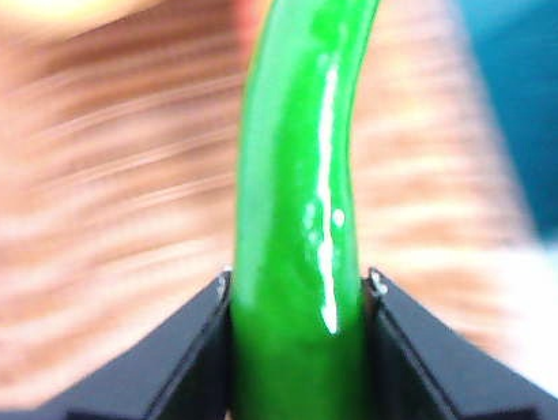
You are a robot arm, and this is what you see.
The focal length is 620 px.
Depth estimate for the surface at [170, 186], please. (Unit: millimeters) In camera coordinates, the surface at [170, 186] has a depth of 273 millimeters.
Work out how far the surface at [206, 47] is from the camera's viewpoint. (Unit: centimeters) The surface at [206, 47] sits 28.9 centimeters from the camera.
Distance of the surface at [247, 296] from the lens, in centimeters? The camera sees the surface at [247, 296] at a depth of 10.9 centimeters.
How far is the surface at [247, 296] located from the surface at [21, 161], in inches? The surface at [21, 161] lies at a distance from the surface at [247, 296] of about 7.0 inches.
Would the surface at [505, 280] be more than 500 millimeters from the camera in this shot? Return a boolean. False
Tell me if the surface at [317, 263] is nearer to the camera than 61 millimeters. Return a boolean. False
